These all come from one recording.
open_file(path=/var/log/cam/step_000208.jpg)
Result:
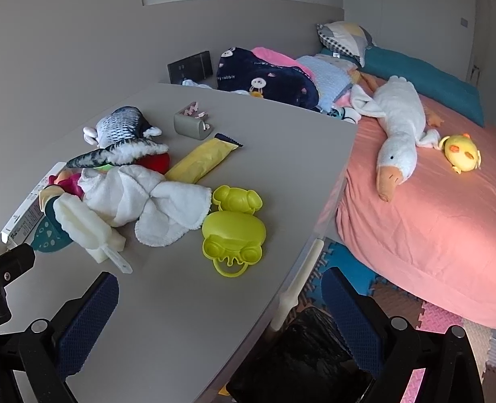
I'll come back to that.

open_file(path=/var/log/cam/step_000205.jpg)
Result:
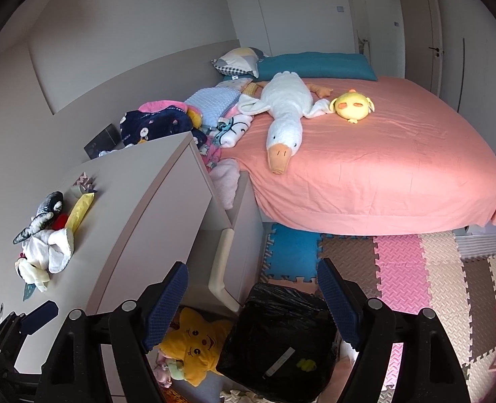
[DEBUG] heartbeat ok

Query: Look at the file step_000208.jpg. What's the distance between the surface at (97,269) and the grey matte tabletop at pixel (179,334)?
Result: I get 4.1 inches.
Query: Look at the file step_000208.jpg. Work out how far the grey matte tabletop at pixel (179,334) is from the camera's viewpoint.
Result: Maybe 6.5 inches.
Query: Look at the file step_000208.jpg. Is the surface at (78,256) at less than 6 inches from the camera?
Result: no
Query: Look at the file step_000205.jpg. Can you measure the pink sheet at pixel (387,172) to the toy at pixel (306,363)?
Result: About 30.7 inches.
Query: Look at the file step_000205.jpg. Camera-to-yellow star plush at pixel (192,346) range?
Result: 24.8 inches from the camera.
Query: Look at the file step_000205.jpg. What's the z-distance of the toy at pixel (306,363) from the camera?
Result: It's about 21.9 inches away.
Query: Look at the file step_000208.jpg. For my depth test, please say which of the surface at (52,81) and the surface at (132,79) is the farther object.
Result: The surface at (132,79) is farther.
